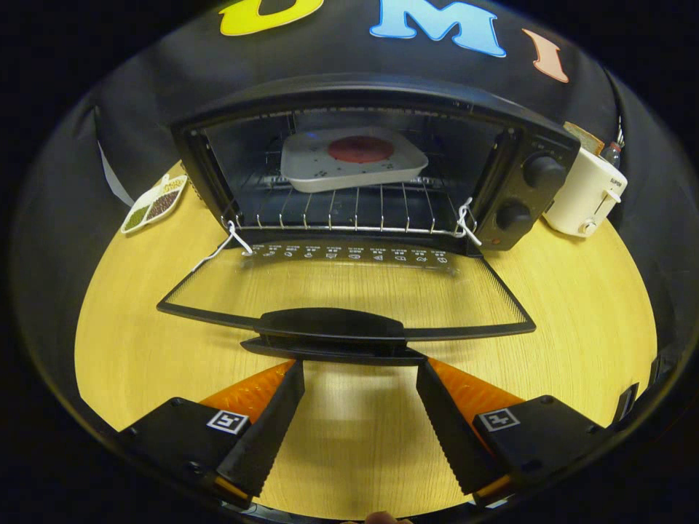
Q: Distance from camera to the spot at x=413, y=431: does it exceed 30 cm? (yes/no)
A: no
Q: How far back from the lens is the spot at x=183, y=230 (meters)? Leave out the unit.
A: 0.30
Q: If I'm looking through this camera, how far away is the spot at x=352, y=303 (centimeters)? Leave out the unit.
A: 22
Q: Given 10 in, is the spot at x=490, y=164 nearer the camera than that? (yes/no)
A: yes
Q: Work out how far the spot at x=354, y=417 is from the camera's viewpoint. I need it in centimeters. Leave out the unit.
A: 16
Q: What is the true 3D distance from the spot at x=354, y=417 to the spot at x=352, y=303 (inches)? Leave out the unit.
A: 5
